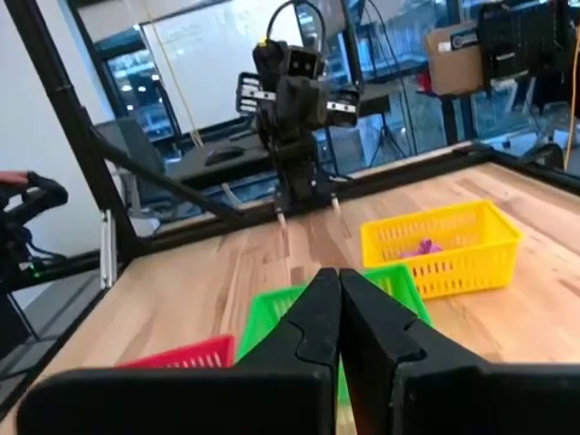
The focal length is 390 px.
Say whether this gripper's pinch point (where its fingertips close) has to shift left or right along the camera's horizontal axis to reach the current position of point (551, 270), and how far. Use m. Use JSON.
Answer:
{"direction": "right", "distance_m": 0.253}

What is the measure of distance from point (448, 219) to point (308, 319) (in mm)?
432

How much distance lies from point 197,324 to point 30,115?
3.270m

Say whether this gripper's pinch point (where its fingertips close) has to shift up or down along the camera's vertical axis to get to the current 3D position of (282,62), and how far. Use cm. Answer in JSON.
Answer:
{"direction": "up", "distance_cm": 26.0}

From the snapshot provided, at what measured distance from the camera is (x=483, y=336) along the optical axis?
1.077 ft

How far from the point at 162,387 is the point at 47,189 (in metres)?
0.923

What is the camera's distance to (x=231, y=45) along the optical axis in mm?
3096

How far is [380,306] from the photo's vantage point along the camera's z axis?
0.256 ft

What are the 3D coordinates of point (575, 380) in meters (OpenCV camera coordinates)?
(0.025, 0.014, 0.033)

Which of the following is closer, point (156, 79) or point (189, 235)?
point (189, 235)

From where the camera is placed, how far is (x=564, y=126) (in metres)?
2.947

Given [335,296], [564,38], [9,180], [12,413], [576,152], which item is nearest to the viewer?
[335,296]

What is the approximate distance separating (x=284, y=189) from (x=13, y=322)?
2439 mm

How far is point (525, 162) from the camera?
635 millimetres

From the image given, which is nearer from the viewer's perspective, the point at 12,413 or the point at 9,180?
the point at 12,413

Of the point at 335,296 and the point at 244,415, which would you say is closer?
the point at 244,415

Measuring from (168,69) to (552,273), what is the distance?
3.299 metres

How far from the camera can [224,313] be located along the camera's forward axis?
0.491 m

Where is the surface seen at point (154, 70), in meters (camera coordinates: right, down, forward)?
(-1.135, -1.230, 3.287)

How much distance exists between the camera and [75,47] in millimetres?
3316

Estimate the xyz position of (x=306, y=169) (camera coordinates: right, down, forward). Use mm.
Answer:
(32, -91, 741)

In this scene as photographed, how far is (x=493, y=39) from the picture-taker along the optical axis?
6.631 ft

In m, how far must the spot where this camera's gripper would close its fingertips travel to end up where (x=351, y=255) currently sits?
0.442

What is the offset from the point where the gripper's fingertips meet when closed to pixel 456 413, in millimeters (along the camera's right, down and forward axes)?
(3, 2, -69)

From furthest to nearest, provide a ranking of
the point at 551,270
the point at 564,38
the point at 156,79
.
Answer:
the point at 156,79, the point at 564,38, the point at 551,270

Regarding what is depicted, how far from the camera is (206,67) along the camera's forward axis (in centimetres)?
315.5

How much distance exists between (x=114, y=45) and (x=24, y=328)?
2.375 meters
